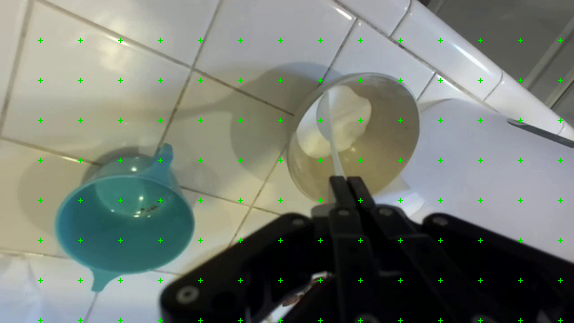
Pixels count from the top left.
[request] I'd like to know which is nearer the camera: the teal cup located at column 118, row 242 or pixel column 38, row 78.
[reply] pixel column 38, row 78
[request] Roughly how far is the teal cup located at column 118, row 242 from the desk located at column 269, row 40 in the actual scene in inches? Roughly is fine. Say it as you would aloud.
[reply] nine inches
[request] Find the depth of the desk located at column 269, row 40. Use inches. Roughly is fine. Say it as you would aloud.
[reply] eleven inches
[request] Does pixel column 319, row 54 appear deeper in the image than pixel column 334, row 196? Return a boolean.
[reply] true
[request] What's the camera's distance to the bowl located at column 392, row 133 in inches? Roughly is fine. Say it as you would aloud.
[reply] twelve inches
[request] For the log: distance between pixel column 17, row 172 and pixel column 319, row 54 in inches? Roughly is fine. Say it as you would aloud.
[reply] eleven inches
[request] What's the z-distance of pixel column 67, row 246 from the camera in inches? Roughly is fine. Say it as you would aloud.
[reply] ten inches
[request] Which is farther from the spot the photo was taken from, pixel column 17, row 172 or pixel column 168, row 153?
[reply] pixel column 17, row 172
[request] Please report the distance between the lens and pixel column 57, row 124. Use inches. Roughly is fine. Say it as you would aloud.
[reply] ten inches
